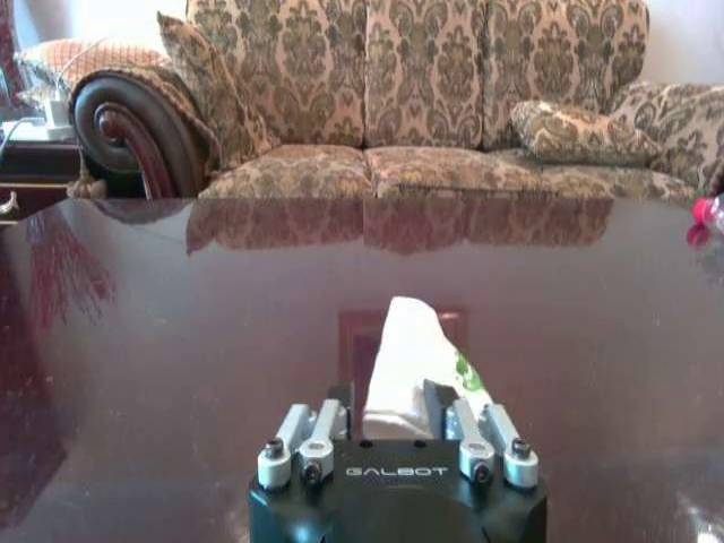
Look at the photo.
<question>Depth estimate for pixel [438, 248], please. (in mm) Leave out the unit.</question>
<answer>524</answer>
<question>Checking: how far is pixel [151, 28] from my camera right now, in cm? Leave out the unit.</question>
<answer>169.9</answer>
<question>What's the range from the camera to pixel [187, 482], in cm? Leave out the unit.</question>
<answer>21.8</answer>
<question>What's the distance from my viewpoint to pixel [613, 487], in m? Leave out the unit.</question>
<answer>0.221</answer>
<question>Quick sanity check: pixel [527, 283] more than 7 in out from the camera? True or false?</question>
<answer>True</answer>
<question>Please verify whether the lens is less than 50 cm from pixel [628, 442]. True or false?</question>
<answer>True</answer>
